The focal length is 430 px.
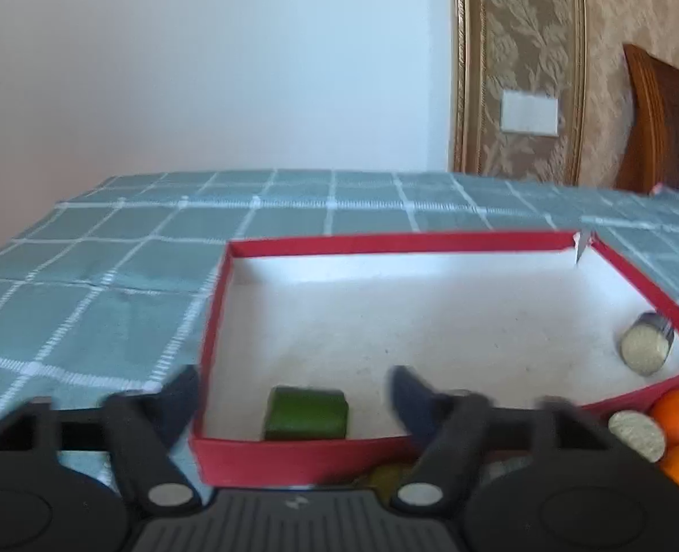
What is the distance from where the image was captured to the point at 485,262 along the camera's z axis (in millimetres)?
339

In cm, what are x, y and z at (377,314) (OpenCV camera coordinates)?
(2.5, 2.5, 28.2)

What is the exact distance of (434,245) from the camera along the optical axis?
13.03 inches

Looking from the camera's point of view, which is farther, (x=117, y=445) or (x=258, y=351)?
(x=258, y=351)

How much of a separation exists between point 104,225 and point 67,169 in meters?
0.427

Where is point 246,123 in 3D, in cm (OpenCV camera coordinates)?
(-17.8, -30.0, 78.5)

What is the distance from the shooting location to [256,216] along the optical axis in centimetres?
45.9

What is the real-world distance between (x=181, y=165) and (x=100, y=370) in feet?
2.130

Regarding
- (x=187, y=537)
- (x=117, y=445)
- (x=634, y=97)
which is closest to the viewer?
(x=187, y=537)

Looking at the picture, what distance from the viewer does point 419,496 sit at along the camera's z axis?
63 mm

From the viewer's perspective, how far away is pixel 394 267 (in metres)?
0.326

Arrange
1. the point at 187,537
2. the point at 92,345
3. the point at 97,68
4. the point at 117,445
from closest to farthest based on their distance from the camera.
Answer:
the point at 187,537 < the point at 117,445 < the point at 92,345 < the point at 97,68

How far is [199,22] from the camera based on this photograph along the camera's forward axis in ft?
2.208

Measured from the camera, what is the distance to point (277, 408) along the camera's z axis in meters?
0.165

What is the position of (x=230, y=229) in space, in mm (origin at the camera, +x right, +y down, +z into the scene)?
(-111, -48, 424)

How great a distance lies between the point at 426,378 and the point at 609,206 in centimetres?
52.2

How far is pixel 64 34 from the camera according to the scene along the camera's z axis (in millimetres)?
597

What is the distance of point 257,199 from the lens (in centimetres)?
50.1

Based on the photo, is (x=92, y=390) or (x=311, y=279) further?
(x=311, y=279)

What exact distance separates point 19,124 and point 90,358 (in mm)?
728

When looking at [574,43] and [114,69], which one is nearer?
[114,69]

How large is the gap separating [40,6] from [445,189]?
2.721 ft

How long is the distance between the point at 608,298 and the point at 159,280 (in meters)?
0.373
